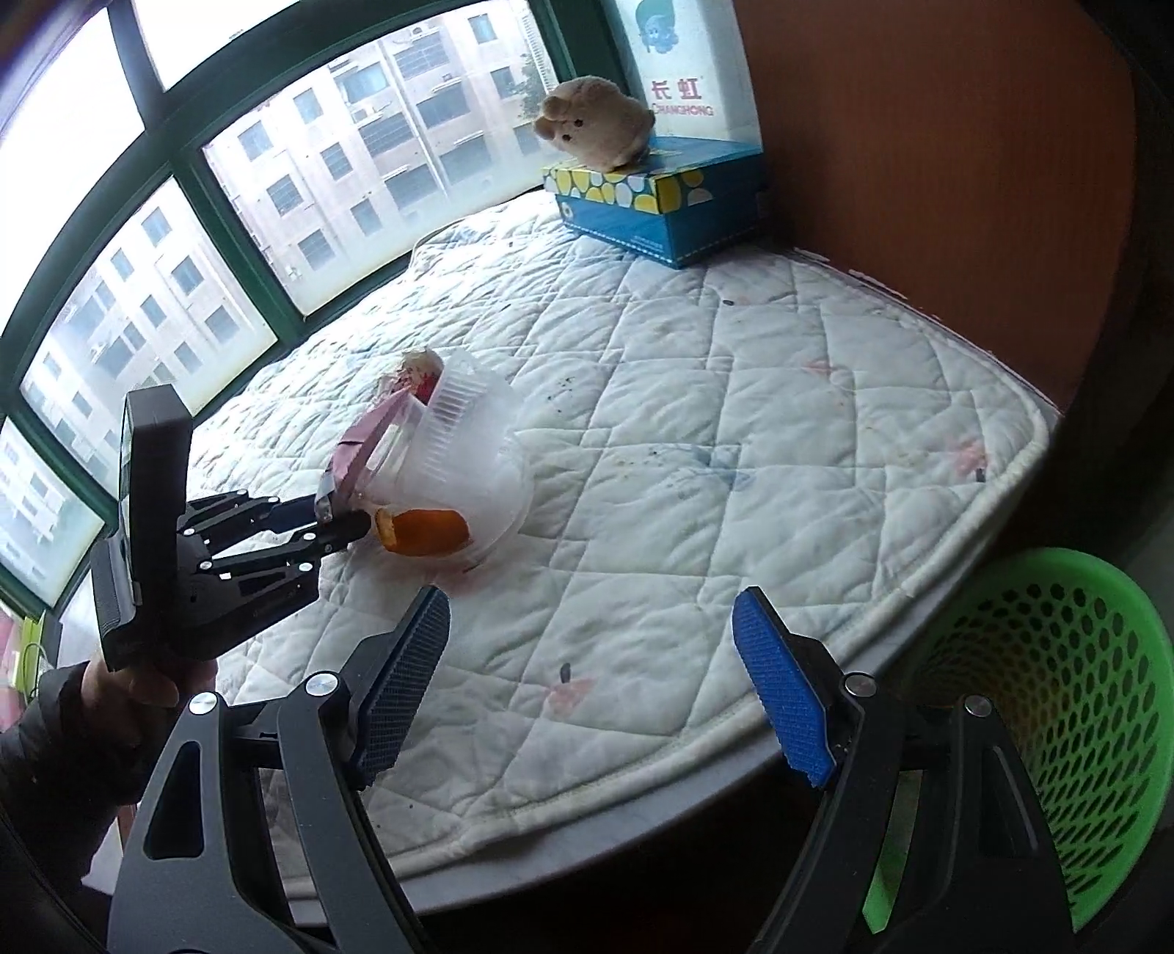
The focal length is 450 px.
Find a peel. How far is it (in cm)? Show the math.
Pixel: (426, 533)
Opposite edges: (421, 558), (422, 509)
Span in pixels = √((422 − 421)² + (558 − 509)²) = 49 px
True span ≈ 2.5 cm
Distance = focal length × true span ÷ span in pixels = 450 × 2.5 ÷ 49 = 23.0 cm
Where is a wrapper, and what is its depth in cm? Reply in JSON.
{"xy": [367, 441], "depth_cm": 21.5}
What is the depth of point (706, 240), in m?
0.349
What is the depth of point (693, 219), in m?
0.328
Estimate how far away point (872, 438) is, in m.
0.204
